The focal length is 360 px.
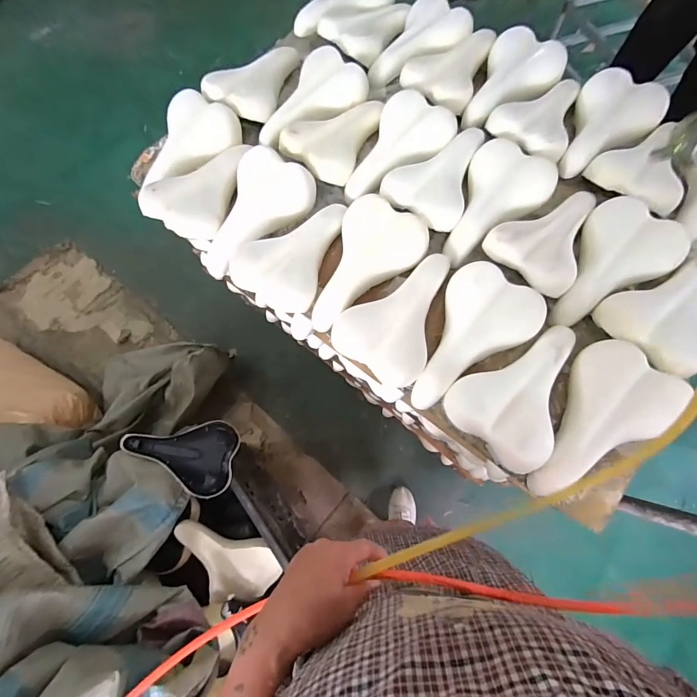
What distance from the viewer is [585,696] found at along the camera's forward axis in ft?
0.606

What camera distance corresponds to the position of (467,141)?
2.264 ft

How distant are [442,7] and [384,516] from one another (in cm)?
136.2

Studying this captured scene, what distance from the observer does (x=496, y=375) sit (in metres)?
0.540

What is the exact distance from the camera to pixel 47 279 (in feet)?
5.097

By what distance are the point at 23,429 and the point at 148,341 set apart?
19.26 inches

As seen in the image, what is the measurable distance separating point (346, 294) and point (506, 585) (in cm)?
47.4

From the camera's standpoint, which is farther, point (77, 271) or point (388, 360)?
point (77, 271)

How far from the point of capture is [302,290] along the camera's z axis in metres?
0.644

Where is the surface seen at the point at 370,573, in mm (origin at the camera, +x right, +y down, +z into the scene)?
(21, 219, 356)

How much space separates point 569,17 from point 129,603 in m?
2.502

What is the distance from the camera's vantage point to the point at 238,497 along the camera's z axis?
831 millimetres

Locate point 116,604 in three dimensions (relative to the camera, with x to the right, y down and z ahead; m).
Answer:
(-0.419, 0.463, 0.658)

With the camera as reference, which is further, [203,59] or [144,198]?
[203,59]

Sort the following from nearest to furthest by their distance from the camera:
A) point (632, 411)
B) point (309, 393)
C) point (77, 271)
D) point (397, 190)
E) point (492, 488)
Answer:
1. point (632, 411)
2. point (397, 190)
3. point (492, 488)
4. point (309, 393)
5. point (77, 271)

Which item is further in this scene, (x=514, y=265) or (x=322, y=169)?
(x=322, y=169)

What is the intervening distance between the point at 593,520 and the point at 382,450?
2.605 ft

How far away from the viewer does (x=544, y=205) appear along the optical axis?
2.304 feet

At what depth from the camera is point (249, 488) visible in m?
0.988

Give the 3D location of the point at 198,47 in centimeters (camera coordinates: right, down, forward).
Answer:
(-82.2, -165.5, 200.2)

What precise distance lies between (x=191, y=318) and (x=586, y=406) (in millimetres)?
1323

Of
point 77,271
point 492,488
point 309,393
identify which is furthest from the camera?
point 77,271

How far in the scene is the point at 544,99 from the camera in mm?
688
